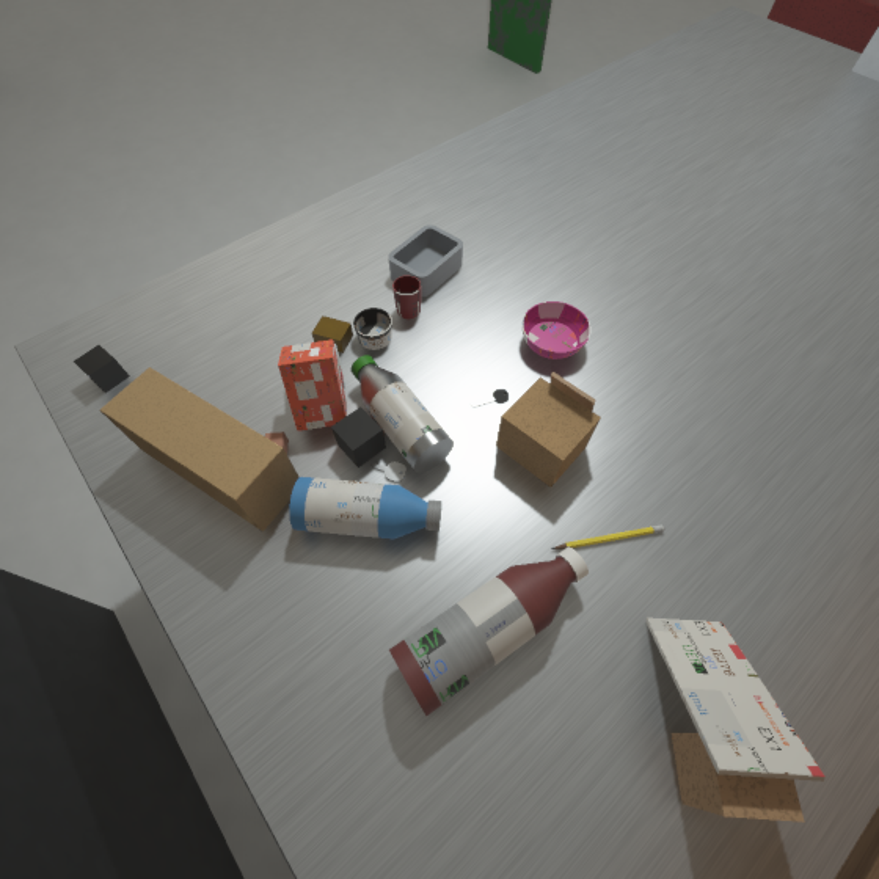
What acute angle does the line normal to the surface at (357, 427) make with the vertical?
0°.
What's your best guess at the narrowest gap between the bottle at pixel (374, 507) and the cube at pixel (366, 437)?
0.031 m.
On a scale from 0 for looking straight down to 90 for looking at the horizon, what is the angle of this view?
30°.
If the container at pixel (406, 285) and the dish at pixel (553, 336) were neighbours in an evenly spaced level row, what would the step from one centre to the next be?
0.196 m.
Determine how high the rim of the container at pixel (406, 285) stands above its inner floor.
0.041 m.
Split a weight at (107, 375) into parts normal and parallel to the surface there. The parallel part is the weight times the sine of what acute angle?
89°.
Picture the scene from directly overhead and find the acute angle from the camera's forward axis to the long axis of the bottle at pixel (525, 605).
57°.
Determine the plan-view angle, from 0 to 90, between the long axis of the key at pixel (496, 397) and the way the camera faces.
70°.
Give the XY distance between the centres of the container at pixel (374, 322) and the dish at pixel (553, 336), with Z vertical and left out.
0.230 m.
